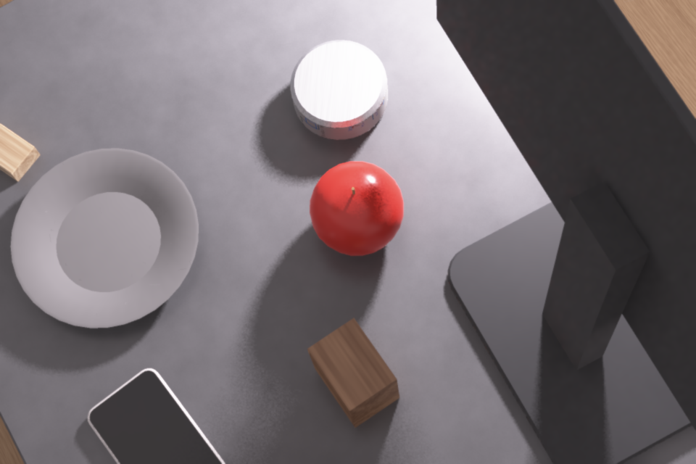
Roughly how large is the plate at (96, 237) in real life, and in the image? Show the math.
Physical size ≈ 16.3 cm
Edges: (11, 237), (198, 237)
Apparent size = 198 - 11 = 187 px
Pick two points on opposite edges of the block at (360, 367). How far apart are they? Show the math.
Physical size ≈ 4.8 cm
Edges: (329, 389), (379, 355)
Apparent size = sqrt((379 - 329)^2 + (389 - 355)^2) = 60 px
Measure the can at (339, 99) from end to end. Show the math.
Physical size ≈ 8.8 cm
Edges: (339, 40), (339, 139)
Apparent size = 139 - 40 = 99 px
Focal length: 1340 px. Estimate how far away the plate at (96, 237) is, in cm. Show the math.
Depth = focal length * physical size / apparent size = 1340 * 16.3 / 187 = 116.8 cm
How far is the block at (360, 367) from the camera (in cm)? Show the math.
Depth = focal length * physical size / apparent size = 1340 * 4.8 / 60 = 107.2 cm
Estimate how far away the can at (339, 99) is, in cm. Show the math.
Depth = focal length * physical size / apparent size = 1340 * 8.8 / 99 = 119.1 cm
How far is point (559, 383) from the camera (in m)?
1.093
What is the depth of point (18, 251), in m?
1.157
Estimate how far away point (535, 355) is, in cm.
110.2
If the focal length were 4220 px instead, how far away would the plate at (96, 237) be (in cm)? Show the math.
Depth = focal length * physical size / apparent size = 4220 * 16.3 / 187 = 367.8 cm
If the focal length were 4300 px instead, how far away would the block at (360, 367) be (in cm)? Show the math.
Depth = focal length * physical size / apparent size = 4300 * 4.8 / 60 = 344.0 cm
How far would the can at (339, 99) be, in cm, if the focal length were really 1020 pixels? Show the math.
Depth = focal length * physical size / apparent size = 1020 * 8.8 / 99 = 90.7 cm
